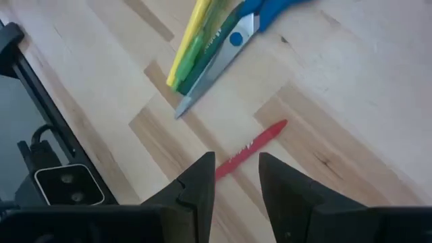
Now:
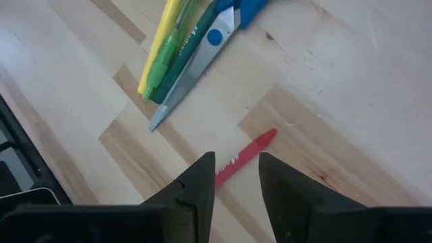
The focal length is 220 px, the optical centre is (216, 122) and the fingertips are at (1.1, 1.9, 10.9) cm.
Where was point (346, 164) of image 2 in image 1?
[346, 152]
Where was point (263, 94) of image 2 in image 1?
[276, 90]
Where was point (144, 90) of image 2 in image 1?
[173, 82]
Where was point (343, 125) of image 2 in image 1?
[346, 119]
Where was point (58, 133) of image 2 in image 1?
[92, 120]
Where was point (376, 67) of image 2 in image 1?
[377, 70]
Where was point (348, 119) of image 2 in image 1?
[350, 114]
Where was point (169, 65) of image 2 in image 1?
[194, 61]
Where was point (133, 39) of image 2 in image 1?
[163, 37]
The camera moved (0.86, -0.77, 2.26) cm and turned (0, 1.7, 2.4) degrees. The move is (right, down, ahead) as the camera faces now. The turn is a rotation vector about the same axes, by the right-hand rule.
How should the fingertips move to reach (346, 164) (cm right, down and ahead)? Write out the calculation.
In image 1: (346, 152)
Lens distortion: small
With the camera's turn undone = (346, 152) rotated by (0, -1.7, -2.4) degrees = (338, 146)
Disparity in y = 146 - 164 = -18 px
Pixels from centre = 146 - 122 = 24 px
Depth = (focal length * move down - pixels from centre * move ahead) / disparity = (220 * (-0.77) - 24 * 2.26) / (-18) = (-169.4 - 54.24) / (-18) = -223.64 / (-18) = 12.4 cm
Right of the camera = (x - centre x) * depth / focal length = (346 - 216) * 12.4 / 220 = 7.3 cm
Down from the camera = (y - centre y) * depth / focal length = (164 - 122) * 12.4 / 220 = 2.4 cm
Offset = (right, down, depth) - fingertips = (7.3, 2.4, 12.4) - (1.1, 1.9, 10.9) = (6.2, 0.5, 1.5) cm
Would the fingertips close on that exact spot? no
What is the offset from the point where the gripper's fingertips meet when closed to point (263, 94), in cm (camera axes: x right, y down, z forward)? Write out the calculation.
In image 1: (276, 90)
Lens distortion: small
With the camera's turn undone = (276, 90) rotated by (0, -1.7, -2.4) degrees = (268, 88)
Disparity in y = 88 - 94 = -6 px, too small to triangulate
Estimated depth ~ 14.1 cm
Right of the camera = (x - centre x) * depth / focal length = (263 - 216) * 14.1 / 220 = 3.0 cm
Down from the camera = (y - centre y) * depth / focal length = (94 - 122) * 14.1 / 220 = -1.8 cm
Offset = (right, down, depth) - fingertips = (3.0, -1.8, 14.1) - (1.1, 1.9, 10.9) = (1.9, -3.7, 3.2) cm
Would the fingertips close on that exact spot? no
